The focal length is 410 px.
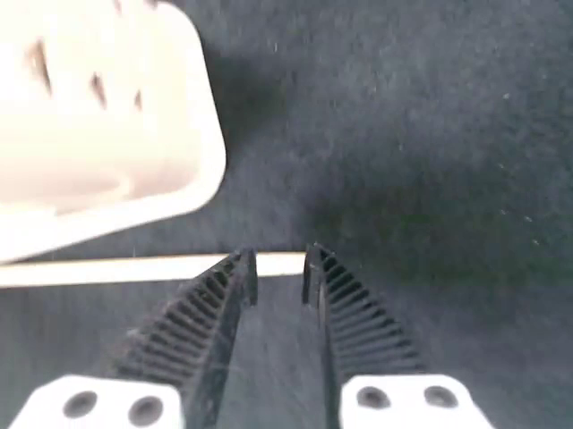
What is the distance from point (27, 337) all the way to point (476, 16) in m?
0.204

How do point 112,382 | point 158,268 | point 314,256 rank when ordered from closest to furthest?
1. point 112,382
2. point 314,256
3. point 158,268

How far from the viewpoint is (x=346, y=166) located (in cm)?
13.4

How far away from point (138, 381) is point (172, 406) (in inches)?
0.43

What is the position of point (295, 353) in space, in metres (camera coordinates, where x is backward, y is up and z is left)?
(-0.143, -0.051, -0.005)

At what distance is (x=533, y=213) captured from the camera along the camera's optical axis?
12.2cm

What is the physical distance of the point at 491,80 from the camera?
0.402ft

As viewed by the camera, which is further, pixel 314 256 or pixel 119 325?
pixel 119 325

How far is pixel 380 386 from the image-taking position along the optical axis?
0.077m

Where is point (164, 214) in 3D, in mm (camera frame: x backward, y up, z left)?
(-150, -2, 43)

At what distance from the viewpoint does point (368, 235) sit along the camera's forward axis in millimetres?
134

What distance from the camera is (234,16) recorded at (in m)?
0.140

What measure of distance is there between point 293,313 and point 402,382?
6.7cm

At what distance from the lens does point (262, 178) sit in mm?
141

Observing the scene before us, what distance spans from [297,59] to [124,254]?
0.096m

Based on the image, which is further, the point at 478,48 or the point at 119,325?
the point at 119,325

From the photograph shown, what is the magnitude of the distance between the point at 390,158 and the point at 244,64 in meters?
0.059

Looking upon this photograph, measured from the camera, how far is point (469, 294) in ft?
0.421

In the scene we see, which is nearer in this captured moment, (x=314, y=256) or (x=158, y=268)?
(x=314, y=256)

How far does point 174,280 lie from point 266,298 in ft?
0.118

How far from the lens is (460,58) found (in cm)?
12.4

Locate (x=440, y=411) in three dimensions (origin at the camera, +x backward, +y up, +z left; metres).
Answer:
(-0.073, -0.036, -0.028)

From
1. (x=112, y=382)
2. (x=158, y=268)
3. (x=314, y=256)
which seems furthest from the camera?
(x=158, y=268)
